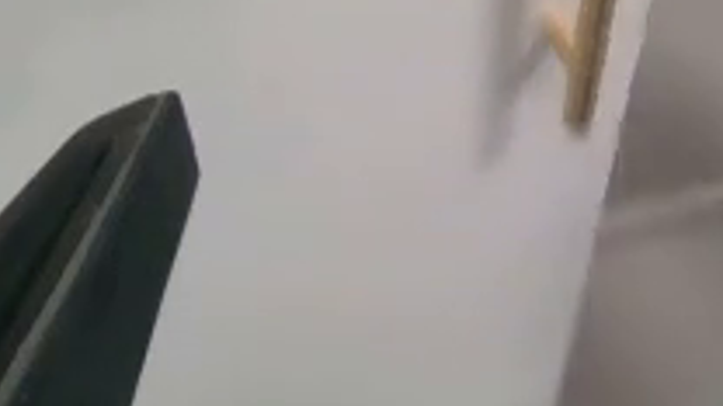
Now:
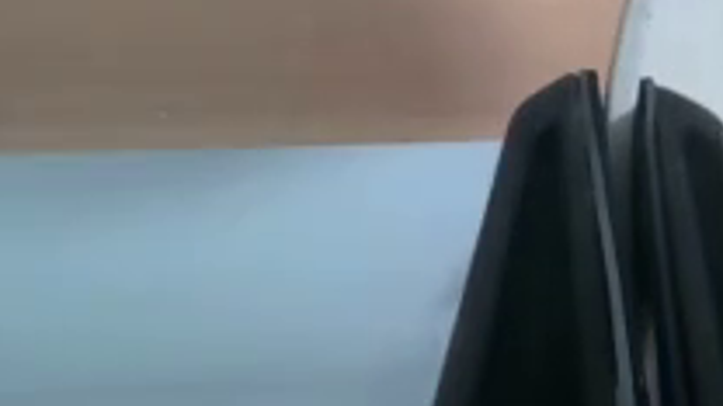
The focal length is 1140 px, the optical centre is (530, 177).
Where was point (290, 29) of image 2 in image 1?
out of view
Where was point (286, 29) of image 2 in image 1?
out of view
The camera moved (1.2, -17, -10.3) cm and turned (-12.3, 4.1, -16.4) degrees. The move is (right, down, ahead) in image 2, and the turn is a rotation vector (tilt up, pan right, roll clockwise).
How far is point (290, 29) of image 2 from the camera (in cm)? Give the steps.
Same point in image 1: out of view, so can't triangulate
Estimated depth ≈ 26.5 cm
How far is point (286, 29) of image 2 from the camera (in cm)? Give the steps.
Same point in image 1: out of view, so can't triangulate
Estimated depth ≈ 26.4 cm
